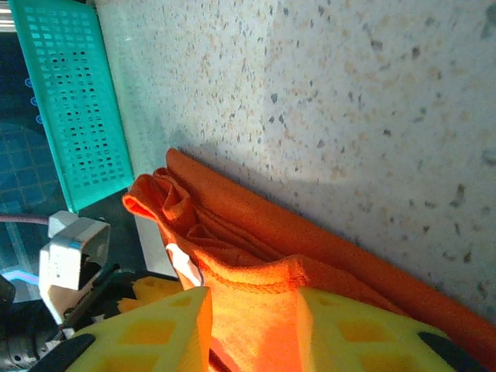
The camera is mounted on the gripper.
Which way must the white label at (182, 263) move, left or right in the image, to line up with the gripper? Right.
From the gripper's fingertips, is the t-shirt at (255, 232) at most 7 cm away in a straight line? Yes.
